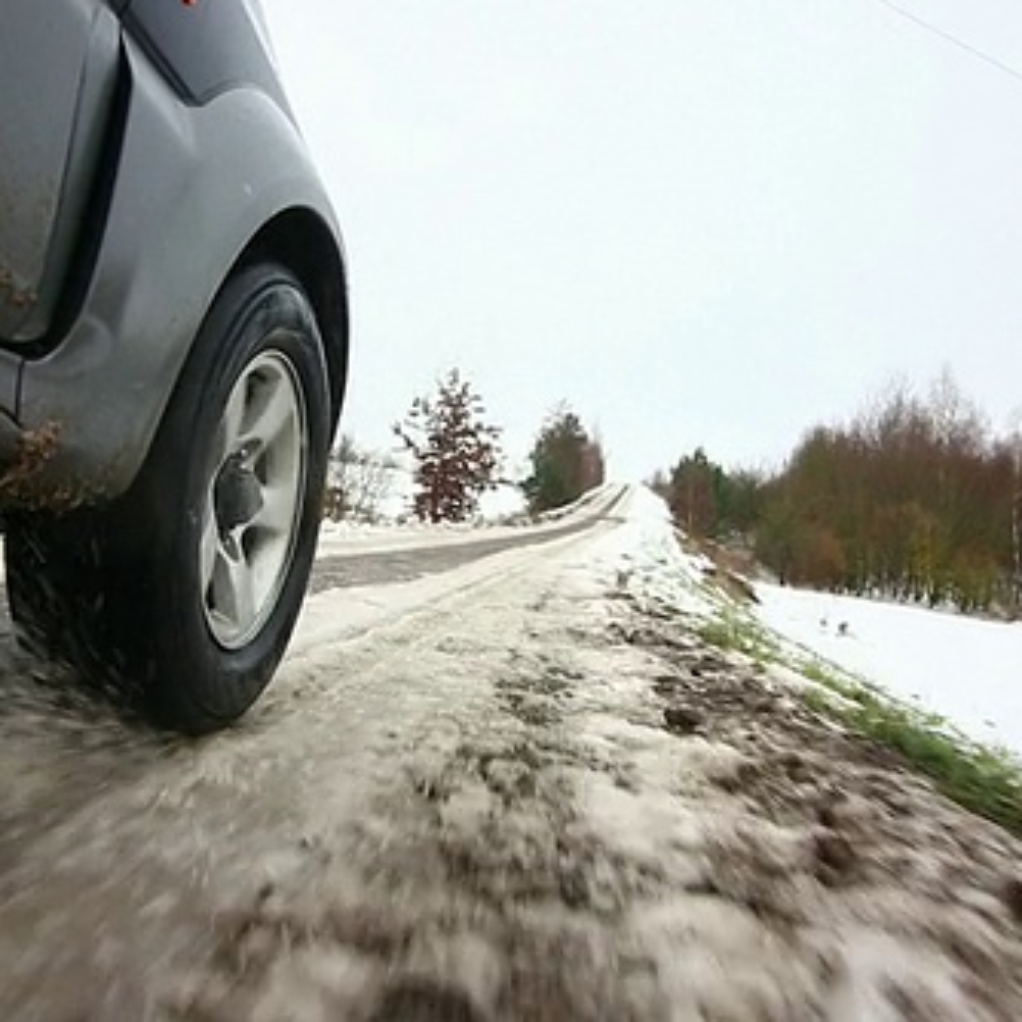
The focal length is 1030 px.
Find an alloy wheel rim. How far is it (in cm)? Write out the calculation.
Location: (252, 500)
Endpoints: (231, 647), (273, 353)
Apparent size = √((273 − 231)² + (647 − 353)²) = 297 px
True size ≈ 46.2 cm
Depth = focal length × true size ÷ apparent size = 1030 × 46.2 ÷ 297 = 160.2 cm
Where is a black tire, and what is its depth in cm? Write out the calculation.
Location: (160, 527)
Endpoints: (111, 699), (295, 283)
Apparent size = √((295 − 111)² + (699 − 283)²) = 455 px
True size ≈ 60.3 cm
Depth = focal length × true size ÷ apparent size = 1030 × 60.3 ÷ 455 = 136.5 cm
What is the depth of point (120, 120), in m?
1.151
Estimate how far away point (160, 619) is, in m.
1.318
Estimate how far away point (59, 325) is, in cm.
113.6
